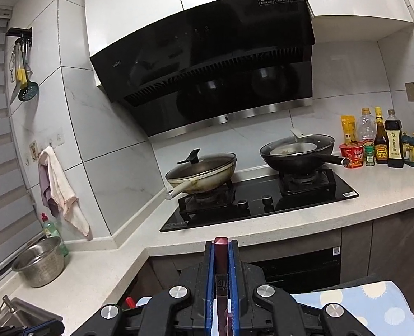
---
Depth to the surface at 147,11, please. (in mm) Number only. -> 715
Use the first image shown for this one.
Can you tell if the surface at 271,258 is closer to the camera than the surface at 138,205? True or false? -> true
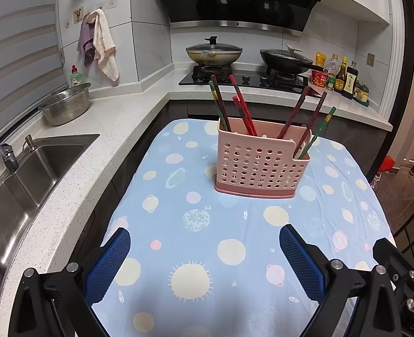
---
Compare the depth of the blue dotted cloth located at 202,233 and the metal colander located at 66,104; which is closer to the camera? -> blue dotted cloth
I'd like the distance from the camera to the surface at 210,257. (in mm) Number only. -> 278
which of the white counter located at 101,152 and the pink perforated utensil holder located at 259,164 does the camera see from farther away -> white counter
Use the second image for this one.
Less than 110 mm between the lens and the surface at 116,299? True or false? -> false
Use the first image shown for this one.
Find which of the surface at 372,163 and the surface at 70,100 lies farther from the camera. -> surface at 372,163
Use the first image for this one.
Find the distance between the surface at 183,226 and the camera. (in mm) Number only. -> 814
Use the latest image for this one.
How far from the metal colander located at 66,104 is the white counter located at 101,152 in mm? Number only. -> 392
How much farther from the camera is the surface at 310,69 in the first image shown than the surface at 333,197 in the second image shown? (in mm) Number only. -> 487
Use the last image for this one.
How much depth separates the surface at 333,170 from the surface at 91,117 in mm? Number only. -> 143
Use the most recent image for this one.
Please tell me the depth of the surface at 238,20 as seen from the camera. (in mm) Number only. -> 871
